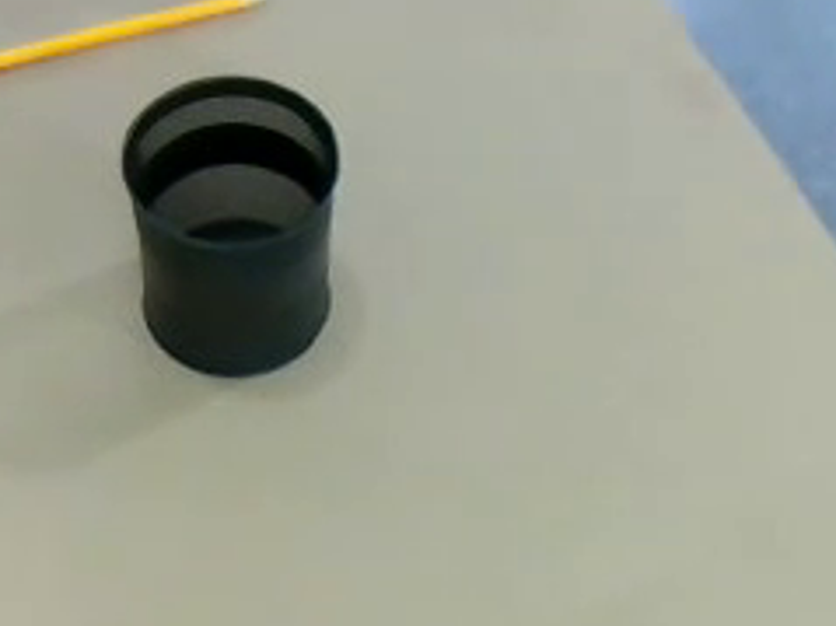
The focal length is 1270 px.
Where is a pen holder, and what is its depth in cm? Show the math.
Location: (232, 159)
Opposite edges: (230, 78), (230, 375)
Size in pixels = 375 - 78 = 297 px
Physical size ~ 12.3 cm
Distance = focal length * physical size / size in pixels = 1270 * 12.3 / 297 = 52.6 cm
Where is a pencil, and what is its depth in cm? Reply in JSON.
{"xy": [222, 1], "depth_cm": 63.5}
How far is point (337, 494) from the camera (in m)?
0.517
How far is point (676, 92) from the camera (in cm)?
64.1
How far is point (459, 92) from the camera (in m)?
0.626
